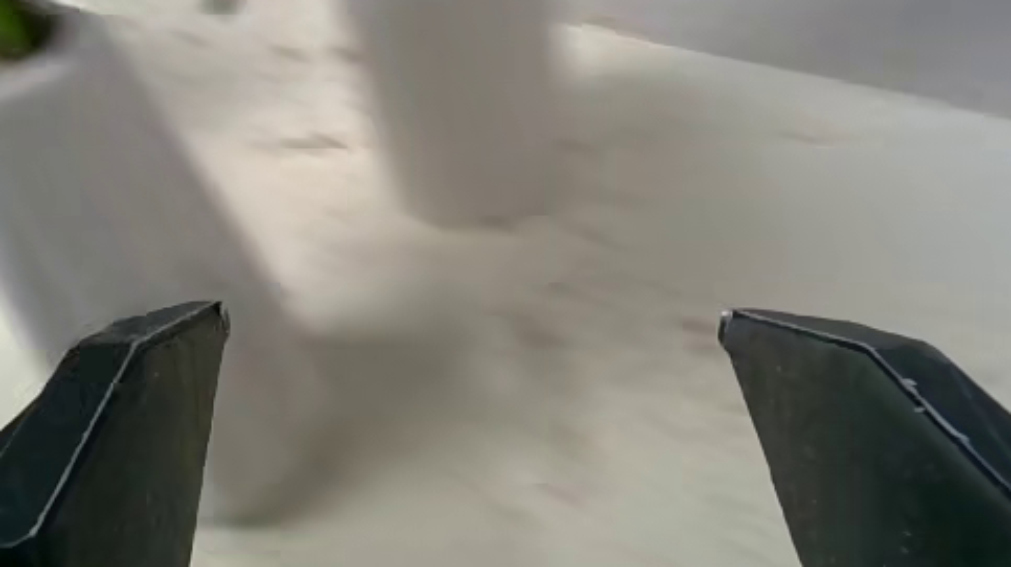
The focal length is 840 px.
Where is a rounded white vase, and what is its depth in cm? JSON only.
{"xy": [91, 216], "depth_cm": 17.9}
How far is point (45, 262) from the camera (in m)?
0.18
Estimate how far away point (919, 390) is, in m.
0.07
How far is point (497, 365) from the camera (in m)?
0.27
